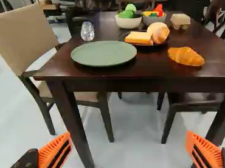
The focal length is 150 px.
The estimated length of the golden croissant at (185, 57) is 0.113m.
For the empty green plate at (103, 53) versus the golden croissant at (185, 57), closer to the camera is the golden croissant.
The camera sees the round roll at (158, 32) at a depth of 0.625m.
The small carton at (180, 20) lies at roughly 0.832m from the camera.
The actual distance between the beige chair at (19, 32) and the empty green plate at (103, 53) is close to 0.527m.
